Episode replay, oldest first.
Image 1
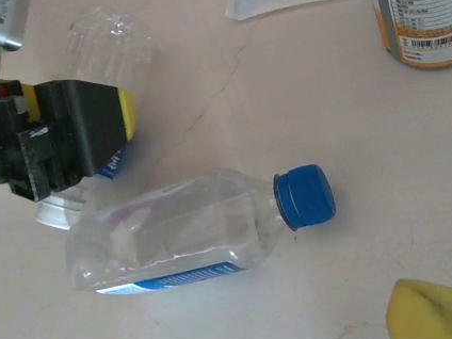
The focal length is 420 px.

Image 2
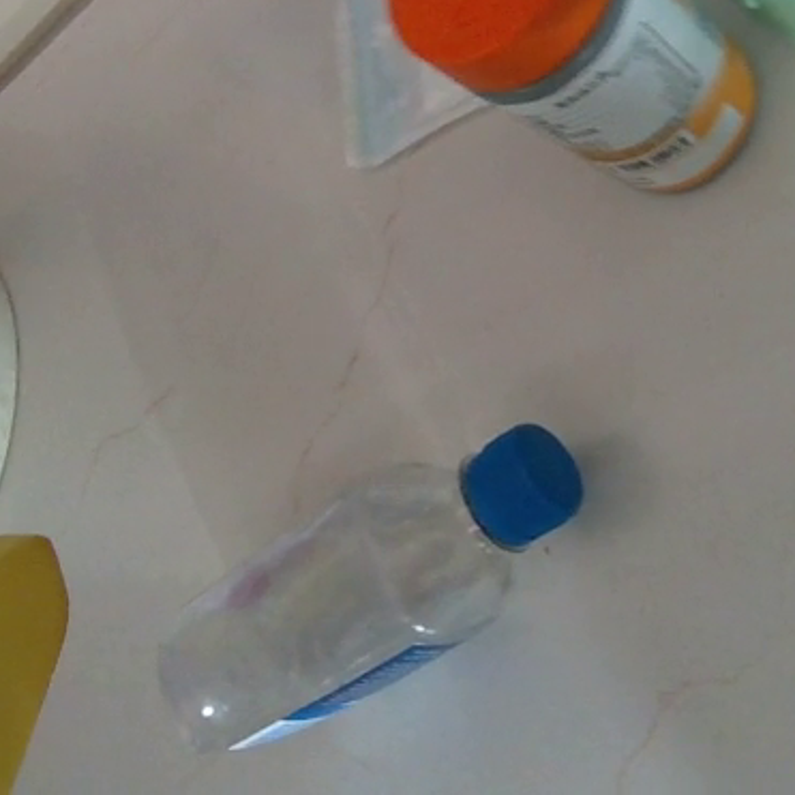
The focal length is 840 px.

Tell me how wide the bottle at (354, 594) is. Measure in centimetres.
5.3
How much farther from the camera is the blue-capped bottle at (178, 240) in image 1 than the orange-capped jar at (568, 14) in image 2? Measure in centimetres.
5.4
